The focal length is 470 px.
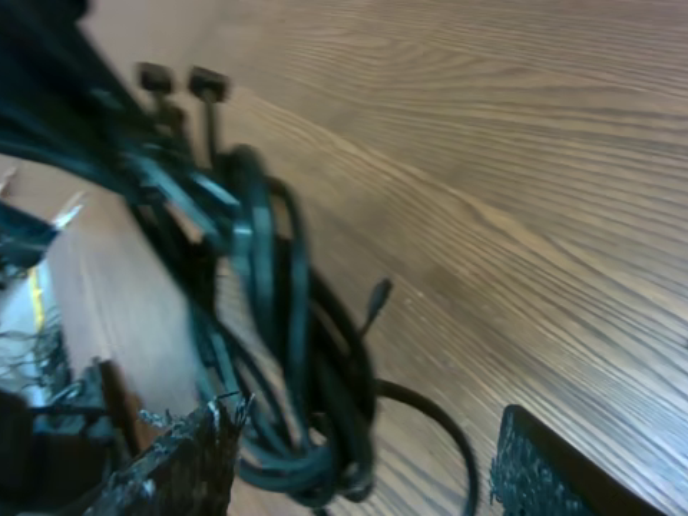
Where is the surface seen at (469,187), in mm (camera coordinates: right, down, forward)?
(99, -56, 360)

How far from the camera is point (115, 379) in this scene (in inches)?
21.37

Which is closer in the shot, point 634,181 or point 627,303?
point 627,303

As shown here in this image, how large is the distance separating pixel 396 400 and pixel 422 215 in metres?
0.15

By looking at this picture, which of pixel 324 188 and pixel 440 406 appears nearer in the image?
pixel 440 406

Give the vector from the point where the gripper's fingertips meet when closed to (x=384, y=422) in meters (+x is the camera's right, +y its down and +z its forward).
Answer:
(0.023, 0.079, 0.224)

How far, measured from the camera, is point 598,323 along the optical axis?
0.26m

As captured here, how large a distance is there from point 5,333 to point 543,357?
3.17 metres

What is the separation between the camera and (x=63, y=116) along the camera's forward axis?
0.12 meters

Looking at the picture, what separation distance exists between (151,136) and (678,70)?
0.34 m

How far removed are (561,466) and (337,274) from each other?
34.2cm

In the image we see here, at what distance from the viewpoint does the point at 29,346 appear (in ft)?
8.03

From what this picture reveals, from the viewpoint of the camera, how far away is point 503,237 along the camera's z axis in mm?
323

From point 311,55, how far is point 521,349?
467 millimetres

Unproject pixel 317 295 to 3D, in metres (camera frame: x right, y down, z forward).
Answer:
(-0.006, 0.008, 0.105)

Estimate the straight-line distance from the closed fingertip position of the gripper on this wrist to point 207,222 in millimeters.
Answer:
57

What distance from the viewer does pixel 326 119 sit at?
20.20 inches

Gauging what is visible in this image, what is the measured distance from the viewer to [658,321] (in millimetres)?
244

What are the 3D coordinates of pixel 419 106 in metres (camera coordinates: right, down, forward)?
(0.071, -0.142, 0.433)

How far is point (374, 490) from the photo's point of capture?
303mm

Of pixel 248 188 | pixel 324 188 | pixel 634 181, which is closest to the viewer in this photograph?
pixel 248 188

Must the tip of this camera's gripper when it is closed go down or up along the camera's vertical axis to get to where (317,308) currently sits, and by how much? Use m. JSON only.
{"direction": "up", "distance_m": 0.023}

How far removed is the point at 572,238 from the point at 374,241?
0.16 m

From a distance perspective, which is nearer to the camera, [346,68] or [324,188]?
[324,188]

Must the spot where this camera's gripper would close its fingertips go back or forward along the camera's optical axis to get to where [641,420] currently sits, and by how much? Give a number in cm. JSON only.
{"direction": "forward", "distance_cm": 13.6}

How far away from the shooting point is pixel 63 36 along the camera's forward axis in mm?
113

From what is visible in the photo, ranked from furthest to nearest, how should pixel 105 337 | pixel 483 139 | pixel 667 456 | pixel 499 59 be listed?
pixel 105 337
pixel 499 59
pixel 483 139
pixel 667 456
